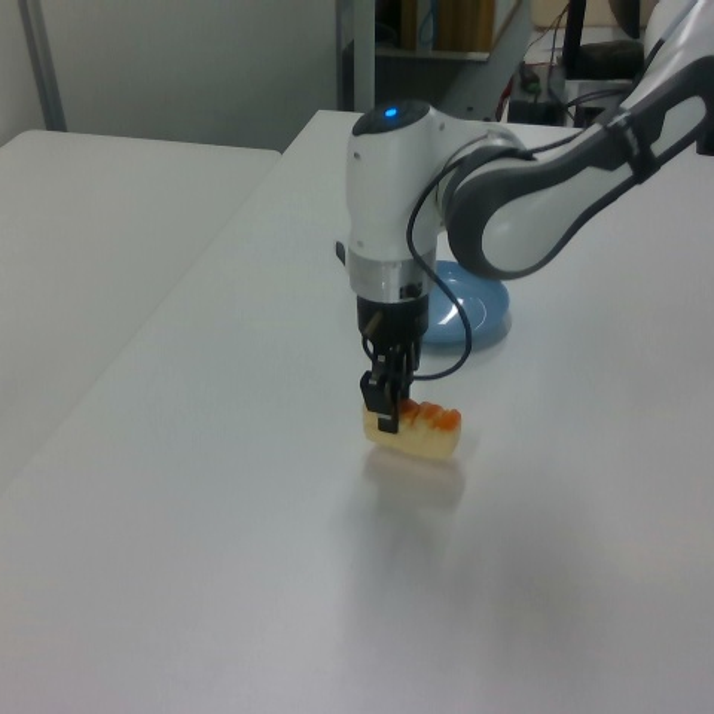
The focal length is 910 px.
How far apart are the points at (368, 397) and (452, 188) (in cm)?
24.6
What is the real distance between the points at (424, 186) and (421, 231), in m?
0.047
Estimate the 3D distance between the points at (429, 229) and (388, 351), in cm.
13.6
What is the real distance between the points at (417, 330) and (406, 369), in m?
0.086
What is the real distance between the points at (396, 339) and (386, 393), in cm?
5.8
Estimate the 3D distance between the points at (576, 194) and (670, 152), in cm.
8.4
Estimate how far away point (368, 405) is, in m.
0.959
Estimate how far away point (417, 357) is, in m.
1.018
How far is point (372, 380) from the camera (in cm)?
92.6
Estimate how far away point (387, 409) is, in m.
0.952
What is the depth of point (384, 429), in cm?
99.8
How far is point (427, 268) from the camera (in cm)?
87.8
